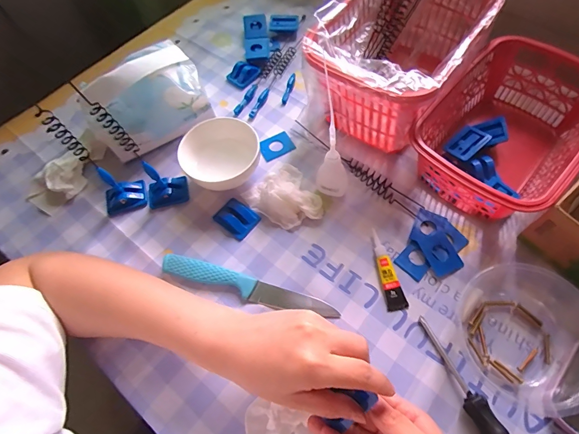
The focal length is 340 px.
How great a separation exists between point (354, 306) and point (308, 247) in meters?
0.077

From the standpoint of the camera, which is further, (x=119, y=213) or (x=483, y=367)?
(x=119, y=213)

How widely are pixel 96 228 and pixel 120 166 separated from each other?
0.084 m

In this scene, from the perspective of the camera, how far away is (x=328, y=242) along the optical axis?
0.366 m

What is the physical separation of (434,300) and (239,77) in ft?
1.267

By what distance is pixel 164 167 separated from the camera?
0.437 meters

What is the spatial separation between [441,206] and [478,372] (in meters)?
0.172

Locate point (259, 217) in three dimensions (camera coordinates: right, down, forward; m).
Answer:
(-0.032, 0.001, 0.387)

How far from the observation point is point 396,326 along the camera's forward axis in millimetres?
319

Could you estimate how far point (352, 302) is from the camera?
334 millimetres

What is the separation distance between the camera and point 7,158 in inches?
18.59

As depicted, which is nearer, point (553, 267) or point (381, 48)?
point (553, 267)

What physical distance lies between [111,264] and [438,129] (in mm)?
368

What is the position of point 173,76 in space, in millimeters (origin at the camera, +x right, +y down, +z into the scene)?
(-135, -167, 418)

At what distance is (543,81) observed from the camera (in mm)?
380

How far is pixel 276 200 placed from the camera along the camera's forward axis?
36.9 cm

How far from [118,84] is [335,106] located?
23.6cm

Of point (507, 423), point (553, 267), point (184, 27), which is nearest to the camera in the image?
point (507, 423)

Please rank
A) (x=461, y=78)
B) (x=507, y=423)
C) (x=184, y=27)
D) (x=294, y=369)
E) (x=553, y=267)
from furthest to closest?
1. (x=184, y=27)
2. (x=461, y=78)
3. (x=553, y=267)
4. (x=507, y=423)
5. (x=294, y=369)

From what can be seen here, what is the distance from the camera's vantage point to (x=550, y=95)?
38.2 centimetres

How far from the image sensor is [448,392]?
0.935 feet

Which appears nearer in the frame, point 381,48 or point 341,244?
point 341,244

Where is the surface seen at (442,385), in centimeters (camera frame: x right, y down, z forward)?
(13.5, 14.8, 28.7)
